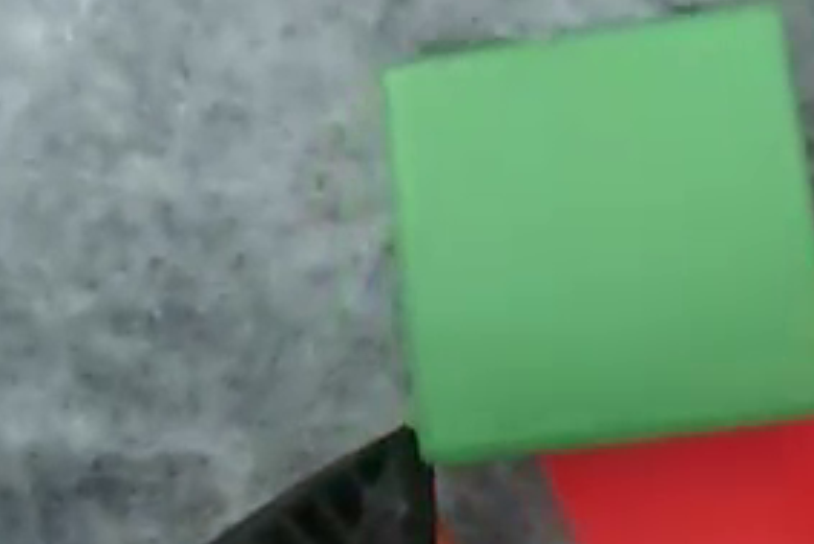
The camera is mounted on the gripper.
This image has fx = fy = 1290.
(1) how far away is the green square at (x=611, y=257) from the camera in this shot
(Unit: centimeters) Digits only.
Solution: 10.8
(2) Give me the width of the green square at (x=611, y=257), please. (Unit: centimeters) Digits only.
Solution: 3.5
